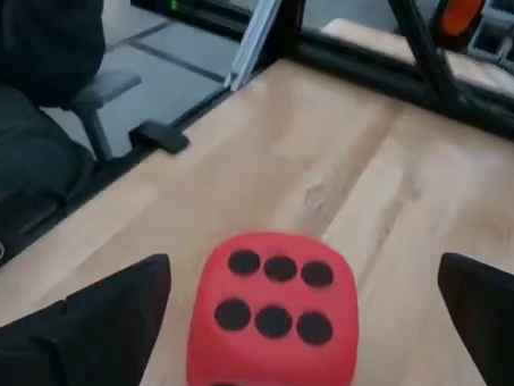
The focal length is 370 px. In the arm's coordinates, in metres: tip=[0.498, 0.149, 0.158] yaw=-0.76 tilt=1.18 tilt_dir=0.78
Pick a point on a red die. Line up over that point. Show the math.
Red die: at (272, 336)
Spot straight below the gripper: (279, 368)
Offset right in the image ≈ -0.003 m
Offset up in the image ≈ 0.012 m
Image right, in the arm's axes = (cos(yaw), sin(yaw)) = (cos(-0.76), sin(-0.76)) = (0.725, -0.689)
Image up, in the arm's axes = (-sin(yaw), cos(yaw)) = (0.689, 0.725)
Move = offset right * image right + offset up * image up = -0.003 * (0.725, -0.689) + 0.012 * (0.689, 0.725) = (0.006, 0.011) m
Goal = tip + move = (0.498, 0.149) + (0.006, 0.011) = (0.504, 0.160) m
Length of the move = sqrt(0.006^2 + 0.011^2) = 0.013 m
Lined up to begin with (within 0.02 m)? 0.013 < 0.02, so yes
